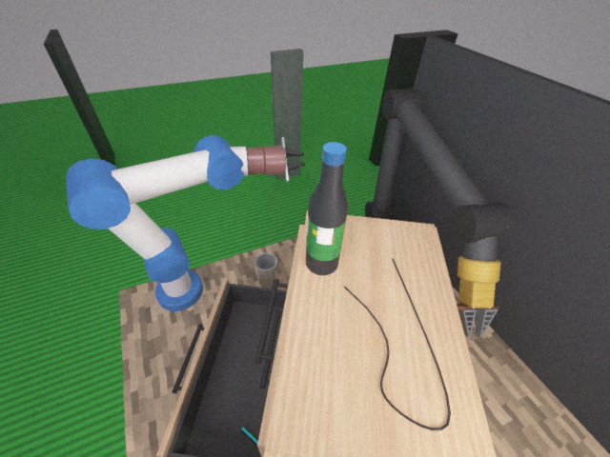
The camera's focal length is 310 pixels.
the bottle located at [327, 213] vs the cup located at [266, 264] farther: the cup
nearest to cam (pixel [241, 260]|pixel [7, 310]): pixel [241, 260]
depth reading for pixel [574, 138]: 57 centimetres
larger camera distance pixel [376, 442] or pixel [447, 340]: pixel [447, 340]
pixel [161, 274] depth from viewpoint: 76 centimetres
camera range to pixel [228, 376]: 74 centimetres
